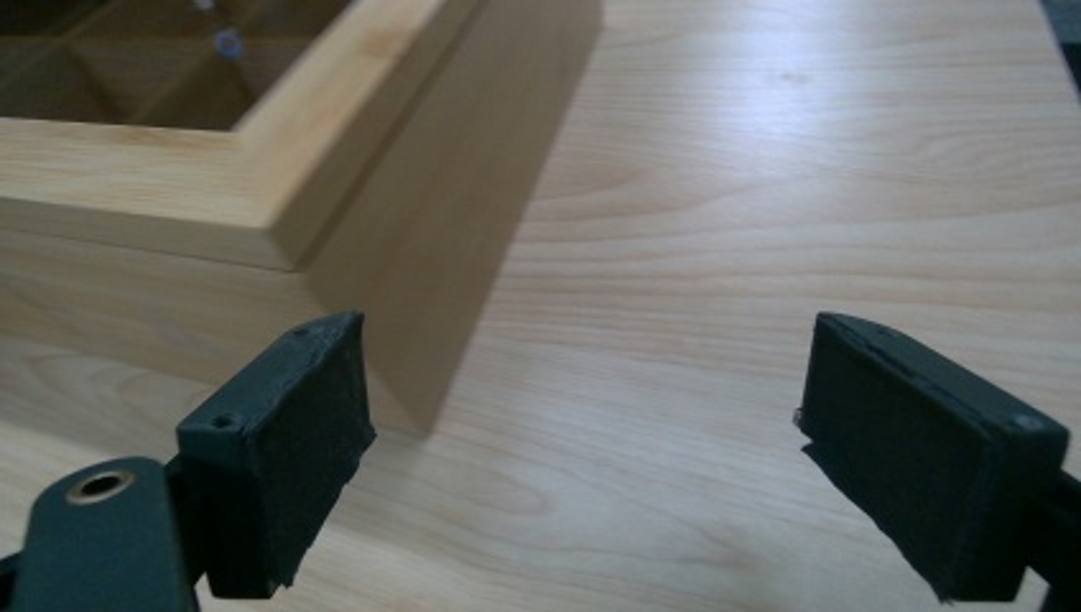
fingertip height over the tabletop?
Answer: about 5.1 centimeters
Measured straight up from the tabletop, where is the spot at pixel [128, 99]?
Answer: about 5.4 centimeters
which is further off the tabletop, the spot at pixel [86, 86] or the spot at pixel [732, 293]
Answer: the spot at pixel [86, 86]
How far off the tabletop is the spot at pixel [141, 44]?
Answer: about 6.9 centimeters
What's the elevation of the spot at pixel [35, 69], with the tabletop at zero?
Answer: about 7.4 centimeters
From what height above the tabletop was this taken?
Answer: about 14.6 centimeters
